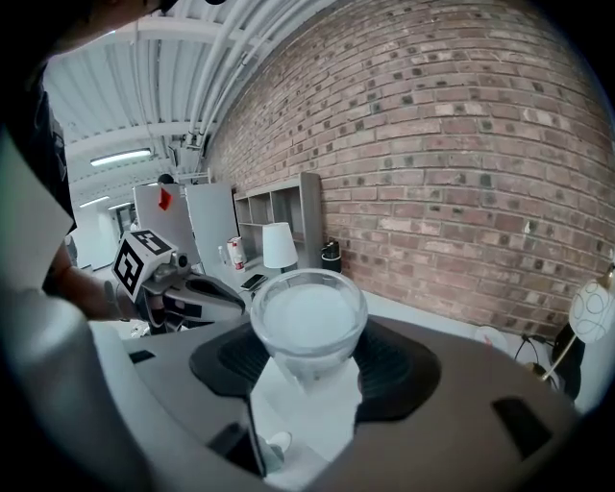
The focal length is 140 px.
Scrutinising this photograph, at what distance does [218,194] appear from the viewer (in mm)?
1395

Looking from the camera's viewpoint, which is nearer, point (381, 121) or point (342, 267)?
point (381, 121)

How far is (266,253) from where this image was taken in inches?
23.88

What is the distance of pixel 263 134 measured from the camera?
934 mm

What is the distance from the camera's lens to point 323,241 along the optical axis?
80.3 centimetres

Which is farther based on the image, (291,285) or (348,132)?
(348,132)

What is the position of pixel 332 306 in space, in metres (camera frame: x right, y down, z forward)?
(0.012, 0.035, 0.079)

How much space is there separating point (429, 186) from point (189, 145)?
350.1 centimetres

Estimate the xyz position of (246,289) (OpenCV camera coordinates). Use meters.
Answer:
(-0.368, 0.262, 0.777)

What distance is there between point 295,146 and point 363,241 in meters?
0.67

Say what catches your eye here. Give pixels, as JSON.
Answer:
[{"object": "cup", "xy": [308, 323]}]

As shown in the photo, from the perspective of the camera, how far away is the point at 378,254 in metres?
0.60

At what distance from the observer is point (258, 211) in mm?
1051

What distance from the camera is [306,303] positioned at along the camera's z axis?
0.266ft

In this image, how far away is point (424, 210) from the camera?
16.80 inches

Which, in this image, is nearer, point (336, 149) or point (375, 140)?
point (375, 140)

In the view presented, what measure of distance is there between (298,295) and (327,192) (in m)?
0.69

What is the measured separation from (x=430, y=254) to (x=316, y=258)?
0.53 meters
